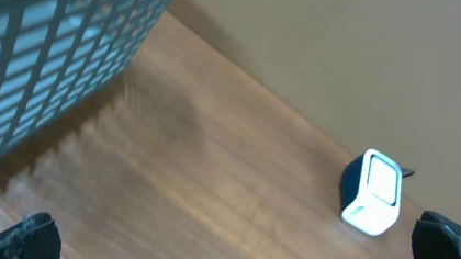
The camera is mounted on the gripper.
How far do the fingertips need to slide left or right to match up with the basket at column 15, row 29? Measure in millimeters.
Left 128 mm
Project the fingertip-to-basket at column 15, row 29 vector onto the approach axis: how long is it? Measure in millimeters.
Roughly 132 mm
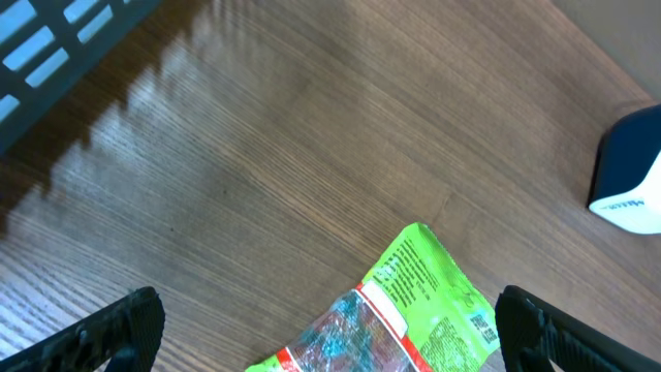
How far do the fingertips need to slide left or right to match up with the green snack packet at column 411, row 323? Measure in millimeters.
Right 63 mm
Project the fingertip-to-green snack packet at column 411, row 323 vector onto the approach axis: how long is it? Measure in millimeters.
Roughly 115 mm
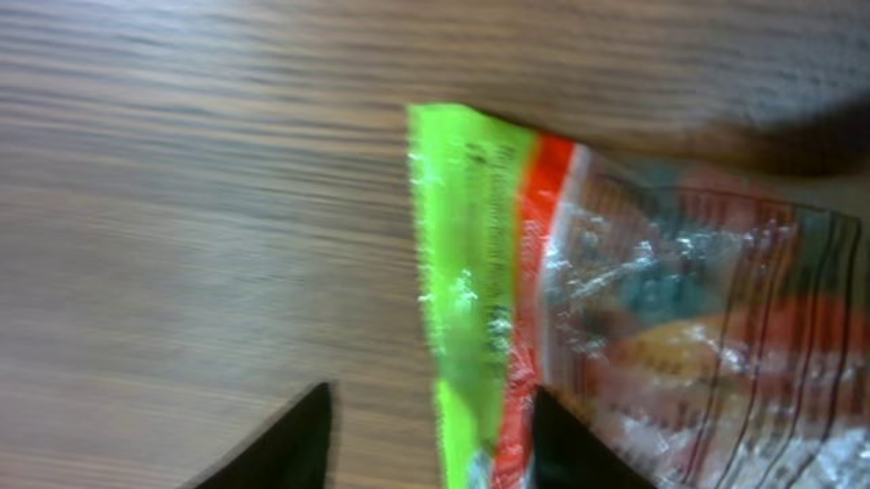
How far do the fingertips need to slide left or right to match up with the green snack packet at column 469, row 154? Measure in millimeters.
Right 8 mm
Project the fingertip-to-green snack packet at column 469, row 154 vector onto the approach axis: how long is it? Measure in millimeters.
Roughly 16 mm
